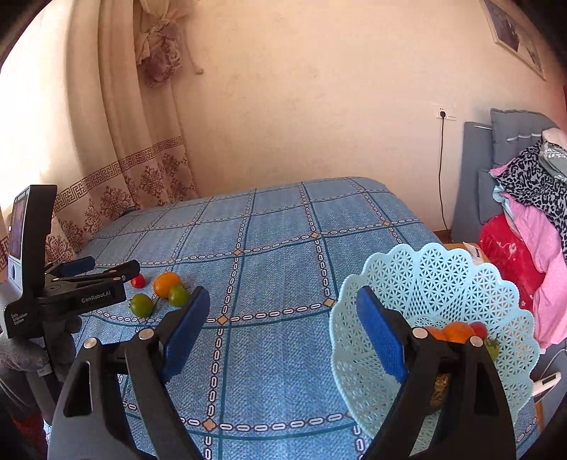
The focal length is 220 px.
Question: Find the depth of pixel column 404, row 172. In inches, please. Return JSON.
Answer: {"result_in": 46}

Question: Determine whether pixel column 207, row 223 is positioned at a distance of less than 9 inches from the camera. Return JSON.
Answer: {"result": false}

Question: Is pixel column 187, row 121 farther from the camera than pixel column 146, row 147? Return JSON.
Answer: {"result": true}

